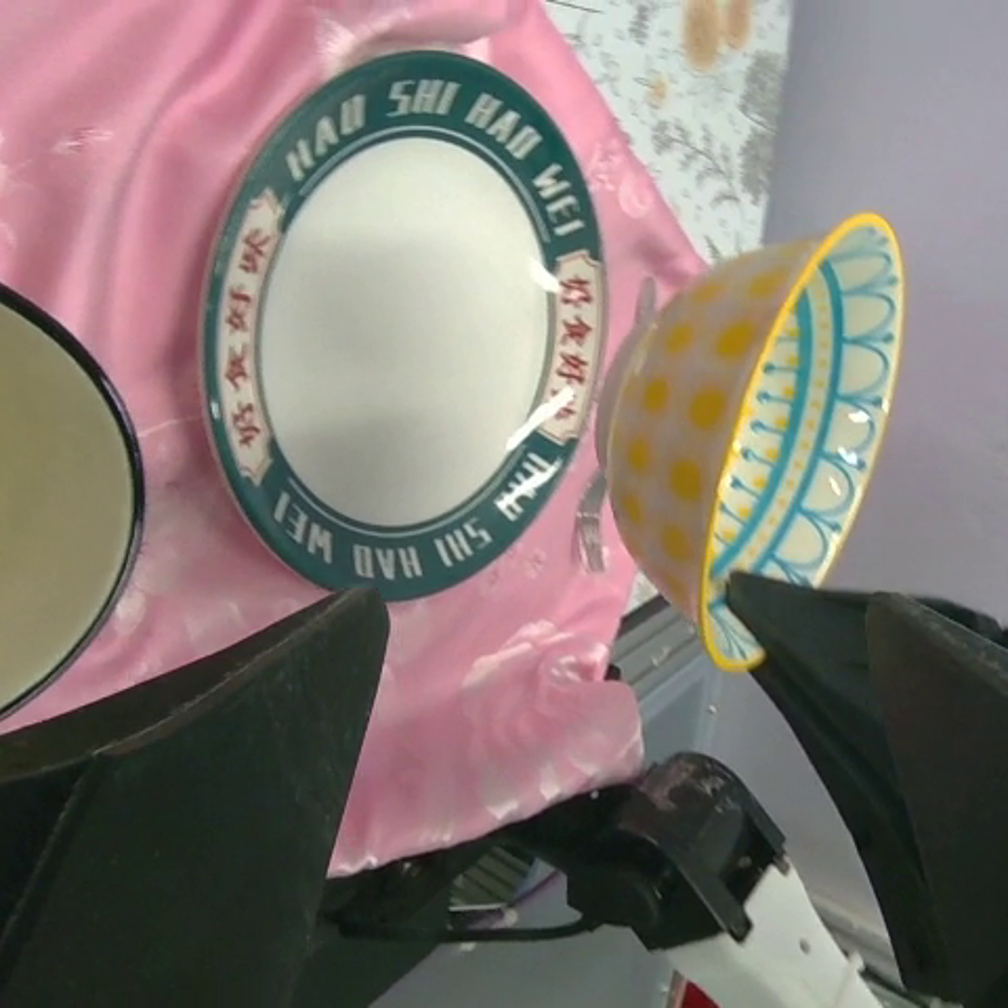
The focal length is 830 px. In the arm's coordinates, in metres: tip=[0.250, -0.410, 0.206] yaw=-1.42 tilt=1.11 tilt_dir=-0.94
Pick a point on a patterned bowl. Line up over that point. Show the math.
Patterned bowl: pixel (719, 494)
Going straight down, the gripper lands at: (96, 445)
Gap right in the image ≈ 0.035 m
Gap up in the image ≈ 0.010 m (as if seen from straight overhead; perspective puts the point's pixel below the landing spot)
Image right, in the arm's axes = (cos(yaw), sin(yaw)) = (cos(-1.42), sin(-1.42)) = (0.150, -0.989)
Image up, in the arm's axes = (-sin(yaw), cos(yaw)) = (0.989, 0.150)
Move = gap right × image right + gap up × image up = 0.035 × (0.150, -0.989) + 0.010 × (0.989, 0.150) = (0.015, -0.033) m
Target = tip + move = (0.250, -0.410) + (0.015, -0.033) = (0.265, -0.443) m
Distance to move = √(0.015² + (-0.033)²) = 0.036 m
Lined up before the move (within 0.02 m)? 0.036 ≥ 0.02, so no
